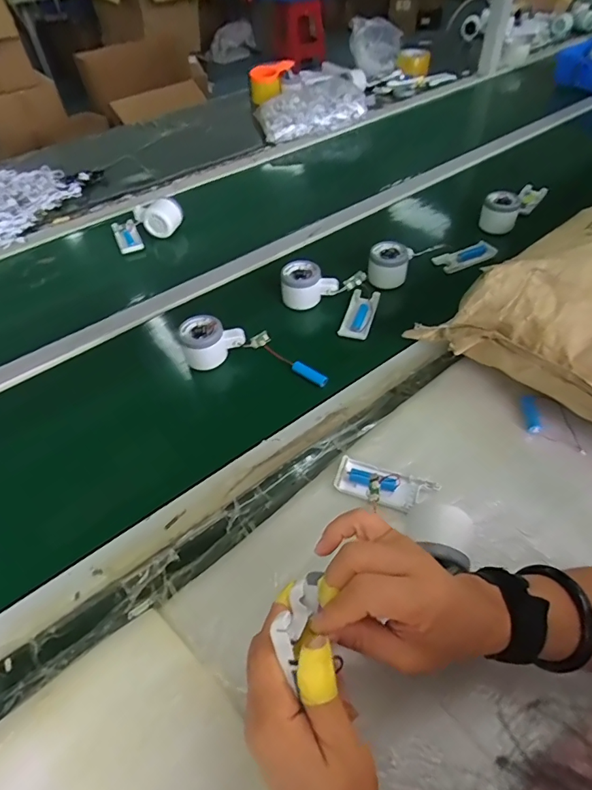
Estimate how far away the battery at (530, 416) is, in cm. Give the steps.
Edges: (525, 395), (535, 433)
True size ≈ 4.6 cm
Size in pixels = √((535 − 525)² + (433 − 395)²) = 39 px
Focal length ≈ 460 px
Depth = focal length × true size / size in pixels = 460 × 4.6 / 39 = 54.3 cm
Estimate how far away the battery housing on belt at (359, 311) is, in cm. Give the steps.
Edges: (375, 291), (358, 340)
True size ≈ 7.7 cm
Size in pixels = √((375 − 358)² + (340 − 291)²) = 52 px
Depth = focal length × true size / size in pixels = 460 × 7.7 / 52 = 68.1 cm
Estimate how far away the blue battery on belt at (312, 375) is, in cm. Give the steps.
Edges: (292, 364), (326, 384)
True size ≈ 5.3 cm
Size in pixels = √((326 − 292)² + (384 − 364)²) = 39 px
Depth = focal length × true size / size in pixels = 460 × 5.3 / 39 = 62.5 cm
